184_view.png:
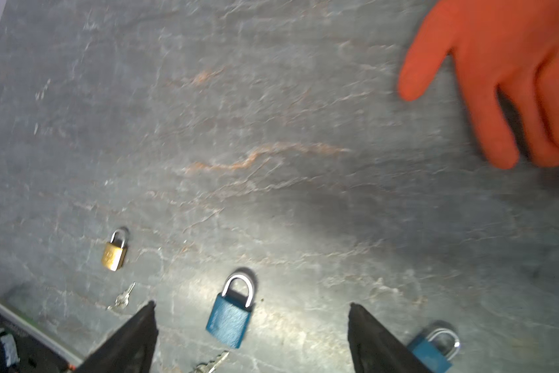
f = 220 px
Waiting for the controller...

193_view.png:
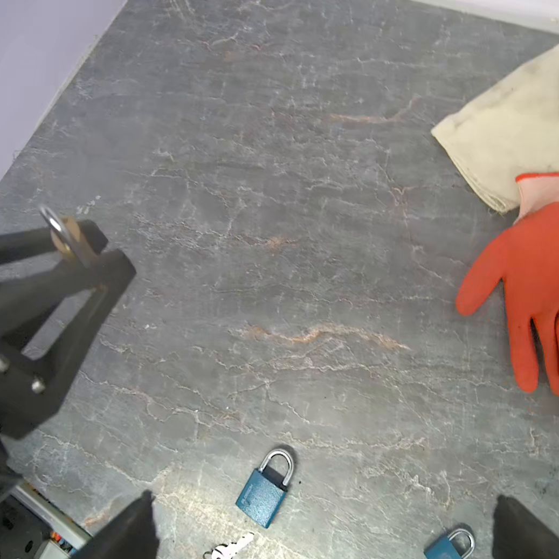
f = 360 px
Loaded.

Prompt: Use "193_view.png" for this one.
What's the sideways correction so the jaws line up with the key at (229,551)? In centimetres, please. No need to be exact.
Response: Approximately 9 centimeters to the left.

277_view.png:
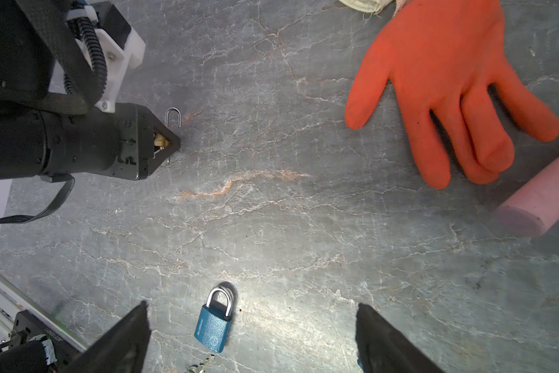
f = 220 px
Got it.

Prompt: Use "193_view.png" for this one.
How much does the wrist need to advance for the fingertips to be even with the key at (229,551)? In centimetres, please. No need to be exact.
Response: 15 centimeters forward.

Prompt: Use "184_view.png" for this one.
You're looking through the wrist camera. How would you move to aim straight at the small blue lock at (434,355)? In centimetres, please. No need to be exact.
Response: Shift it 14 centimeters to the right and 10 centimeters down.

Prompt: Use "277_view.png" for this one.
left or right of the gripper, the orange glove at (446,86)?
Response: Right for the orange glove at (446,86).

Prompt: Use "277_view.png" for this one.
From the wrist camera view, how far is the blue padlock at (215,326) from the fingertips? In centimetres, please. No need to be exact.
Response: I'd put it at 18 centimeters.

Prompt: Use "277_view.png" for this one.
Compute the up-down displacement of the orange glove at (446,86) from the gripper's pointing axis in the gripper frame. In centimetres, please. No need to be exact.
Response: A correction of 8 centimeters up.

